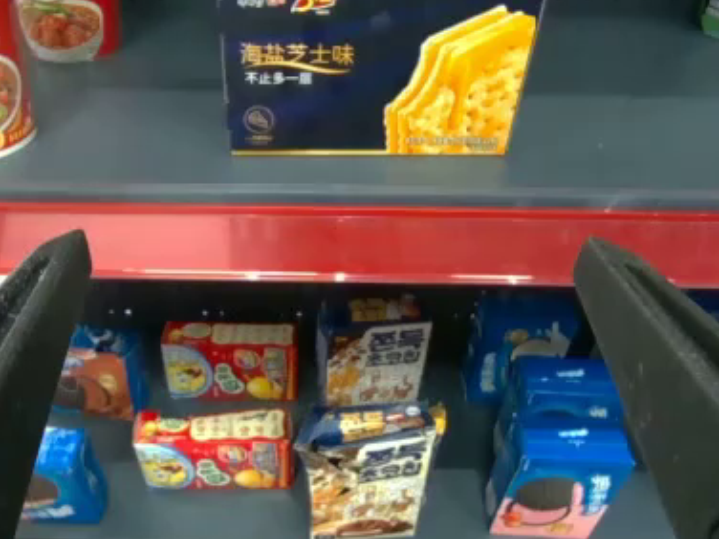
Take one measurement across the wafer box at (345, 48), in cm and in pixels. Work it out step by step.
Physical size ≈ 16.0 cm
Edge pixels: (221, 47), (531, 50)
Size in pixels = √((531 − 221)² + (50 − 47)²) = 310 px
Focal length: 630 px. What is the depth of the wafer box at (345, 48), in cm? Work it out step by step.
Depth = focal length × physical size ÷ size in pixels = 630 × 16.0 ÷ 310 = 32.5 cm
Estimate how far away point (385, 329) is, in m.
0.576
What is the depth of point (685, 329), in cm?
10.2
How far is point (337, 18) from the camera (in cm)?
31.5
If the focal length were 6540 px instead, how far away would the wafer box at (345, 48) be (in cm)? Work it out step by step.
Depth = focal length × physical size ÷ size in pixels = 6540 × 16.0 ÷ 310 = 337.5 cm
